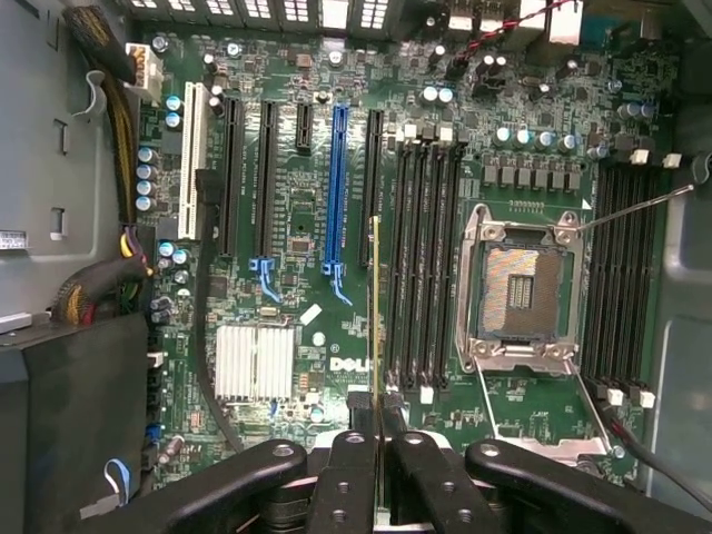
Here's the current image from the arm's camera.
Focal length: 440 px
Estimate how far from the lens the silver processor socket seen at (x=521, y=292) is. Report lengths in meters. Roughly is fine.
Its depth is about 0.27m.
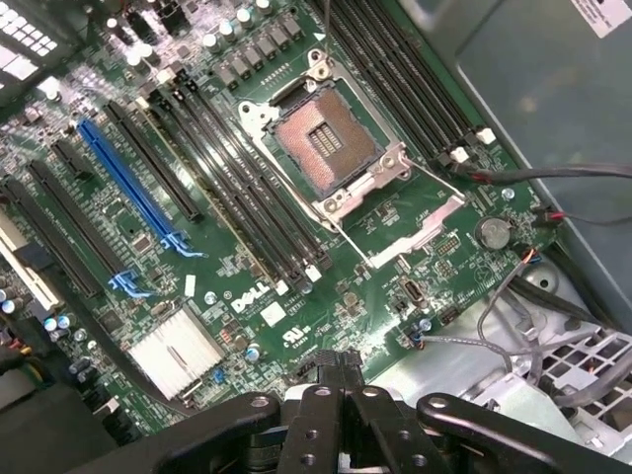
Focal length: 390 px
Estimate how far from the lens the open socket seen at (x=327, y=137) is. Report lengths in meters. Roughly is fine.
Its depth is about 0.25m.
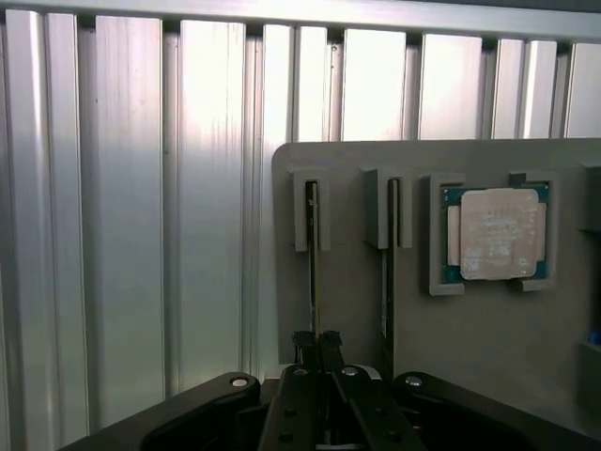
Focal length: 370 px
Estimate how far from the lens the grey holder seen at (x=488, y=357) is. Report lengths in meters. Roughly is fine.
Its depth is about 0.19m.
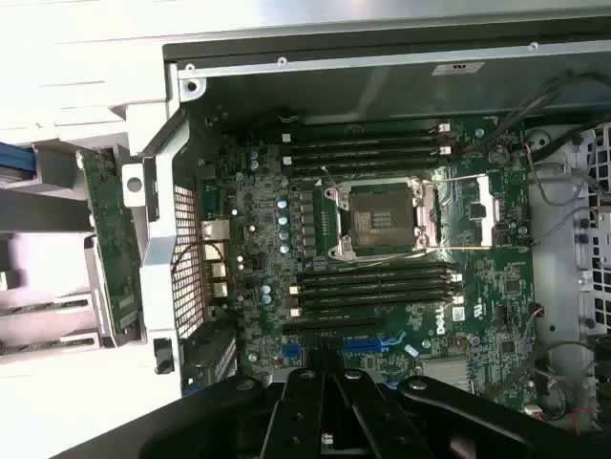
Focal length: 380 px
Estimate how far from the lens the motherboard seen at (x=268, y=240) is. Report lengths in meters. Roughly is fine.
Its depth is about 0.35m.
